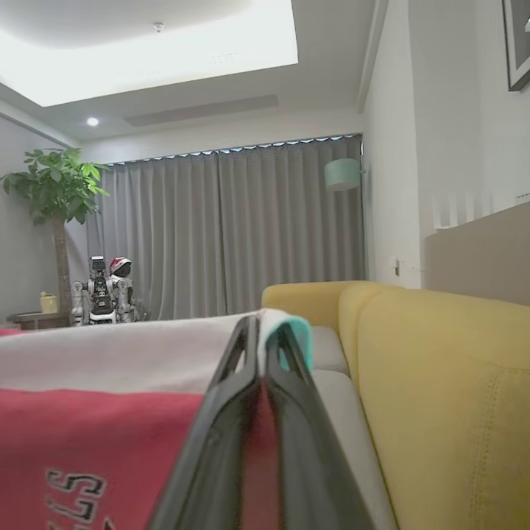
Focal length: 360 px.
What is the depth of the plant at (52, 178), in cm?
324.0
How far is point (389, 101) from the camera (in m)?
2.24
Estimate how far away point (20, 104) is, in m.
3.23
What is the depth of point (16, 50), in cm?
262.4
